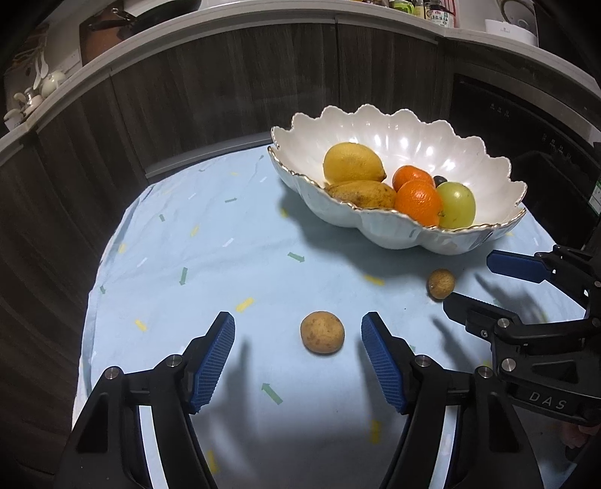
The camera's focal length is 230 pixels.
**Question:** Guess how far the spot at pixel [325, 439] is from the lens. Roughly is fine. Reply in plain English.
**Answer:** Depth: 99 mm.

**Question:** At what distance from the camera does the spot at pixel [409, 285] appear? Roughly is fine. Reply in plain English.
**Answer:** It's roughly 164 mm from the lens.

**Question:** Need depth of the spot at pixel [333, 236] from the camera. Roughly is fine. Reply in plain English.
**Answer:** Its depth is about 206 mm.

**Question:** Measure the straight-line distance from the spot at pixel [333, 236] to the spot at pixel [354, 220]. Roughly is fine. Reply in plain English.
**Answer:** About 55 mm.

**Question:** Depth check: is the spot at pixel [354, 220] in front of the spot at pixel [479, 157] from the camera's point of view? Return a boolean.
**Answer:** true

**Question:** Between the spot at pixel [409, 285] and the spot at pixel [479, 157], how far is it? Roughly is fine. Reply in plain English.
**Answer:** Close to 221 mm.

